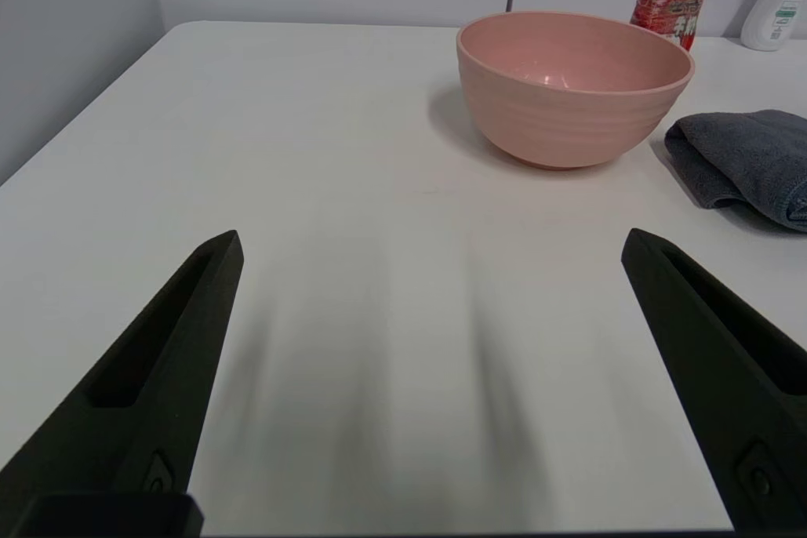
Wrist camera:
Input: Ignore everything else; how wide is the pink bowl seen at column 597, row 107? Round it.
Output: 13cm.
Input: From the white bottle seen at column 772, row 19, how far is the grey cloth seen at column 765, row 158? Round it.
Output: 36cm.
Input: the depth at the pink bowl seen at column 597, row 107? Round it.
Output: 28cm.
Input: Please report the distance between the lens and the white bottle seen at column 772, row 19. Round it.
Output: 53cm.
